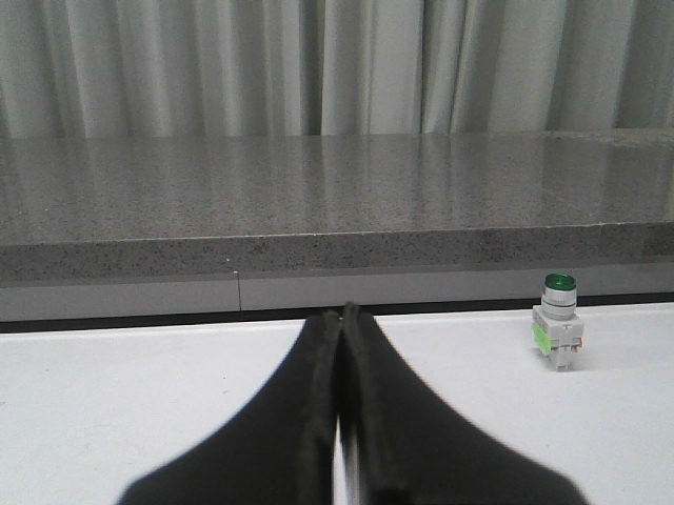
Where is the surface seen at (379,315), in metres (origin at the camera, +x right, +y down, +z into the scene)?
(0.046, 0.095, 0.572)

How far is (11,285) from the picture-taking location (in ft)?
1.68

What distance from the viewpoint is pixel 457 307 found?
1.873 feet

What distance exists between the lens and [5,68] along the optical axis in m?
1.01

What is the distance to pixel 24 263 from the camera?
50.3 cm

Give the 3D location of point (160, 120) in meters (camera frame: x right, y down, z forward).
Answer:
(-0.368, -0.226, 1.078)

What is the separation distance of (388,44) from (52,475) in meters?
0.94

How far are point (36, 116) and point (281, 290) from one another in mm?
816

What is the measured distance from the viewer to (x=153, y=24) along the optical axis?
3.297ft

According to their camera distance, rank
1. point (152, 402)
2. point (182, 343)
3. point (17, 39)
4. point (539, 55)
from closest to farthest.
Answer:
1. point (152, 402)
2. point (182, 343)
3. point (17, 39)
4. point (539, 55)

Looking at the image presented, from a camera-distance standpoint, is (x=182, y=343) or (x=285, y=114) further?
(x=285, y=114)

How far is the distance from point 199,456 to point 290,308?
500 millimetres

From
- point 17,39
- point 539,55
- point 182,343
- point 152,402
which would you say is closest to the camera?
point 152,402

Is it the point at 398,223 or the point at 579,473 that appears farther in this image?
the point at 398,223

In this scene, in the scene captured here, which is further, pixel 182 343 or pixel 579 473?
pixel 182 343

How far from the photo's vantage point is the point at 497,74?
115.3 cm

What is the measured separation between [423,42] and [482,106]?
20.7 centimetres

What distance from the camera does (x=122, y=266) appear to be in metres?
0.51

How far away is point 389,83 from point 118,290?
74.3cm

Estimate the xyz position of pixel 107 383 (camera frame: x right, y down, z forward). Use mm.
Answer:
(-198, 133, 448)

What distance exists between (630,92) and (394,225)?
928 millimetres

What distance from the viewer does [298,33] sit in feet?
3.39

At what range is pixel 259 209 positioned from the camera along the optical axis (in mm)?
598
